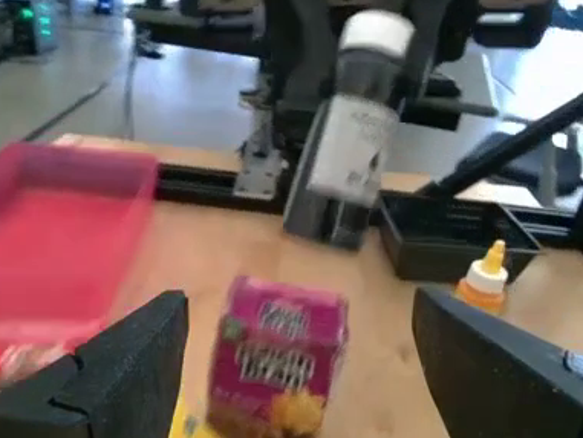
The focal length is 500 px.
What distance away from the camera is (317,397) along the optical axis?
29.8 cm

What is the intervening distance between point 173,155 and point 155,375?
0.68 meters

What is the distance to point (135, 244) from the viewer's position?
1.695 feet

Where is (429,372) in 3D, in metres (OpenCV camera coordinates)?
(0.027, 0.031, 0.101)

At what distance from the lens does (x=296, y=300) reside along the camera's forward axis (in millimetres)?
296

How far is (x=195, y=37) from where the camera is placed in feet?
3.38

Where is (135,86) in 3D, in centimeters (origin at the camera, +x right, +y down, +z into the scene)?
(-115.8, -97.9, 357.3)

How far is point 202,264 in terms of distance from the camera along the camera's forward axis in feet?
1.70

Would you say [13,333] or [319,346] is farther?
[13,333]

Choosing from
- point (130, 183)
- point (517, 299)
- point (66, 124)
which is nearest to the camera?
point (517, 299)

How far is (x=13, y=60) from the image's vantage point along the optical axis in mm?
4250

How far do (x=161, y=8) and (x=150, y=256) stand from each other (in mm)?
754

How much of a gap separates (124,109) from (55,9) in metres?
2.43

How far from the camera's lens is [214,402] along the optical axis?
312mm

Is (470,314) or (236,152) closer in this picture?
(470,314)

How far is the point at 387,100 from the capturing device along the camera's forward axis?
197 millimetres

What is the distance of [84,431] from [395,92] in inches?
6.81

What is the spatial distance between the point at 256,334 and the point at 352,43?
0.16m

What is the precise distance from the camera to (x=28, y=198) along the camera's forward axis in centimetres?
57.9

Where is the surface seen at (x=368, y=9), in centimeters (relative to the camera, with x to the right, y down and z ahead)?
(3.7, -10.4, 24.9)

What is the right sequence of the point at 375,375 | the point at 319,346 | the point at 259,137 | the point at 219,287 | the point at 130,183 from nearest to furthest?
1. the point at 319,346
2. the point at 375,375
3. the point at 219,287
4. the point at 130,183
5. the point at 259,137

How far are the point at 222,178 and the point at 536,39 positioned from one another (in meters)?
0.46

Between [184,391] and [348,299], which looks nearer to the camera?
[184,391]
